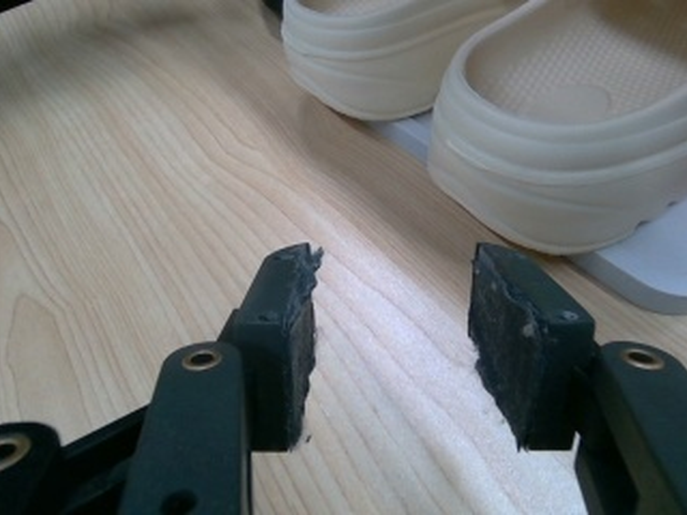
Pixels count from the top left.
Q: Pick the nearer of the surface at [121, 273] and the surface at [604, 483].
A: the surface at [604, 483]
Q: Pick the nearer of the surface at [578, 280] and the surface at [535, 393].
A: the surface at [535, 393]
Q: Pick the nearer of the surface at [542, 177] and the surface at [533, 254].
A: the surface at [542, 177]
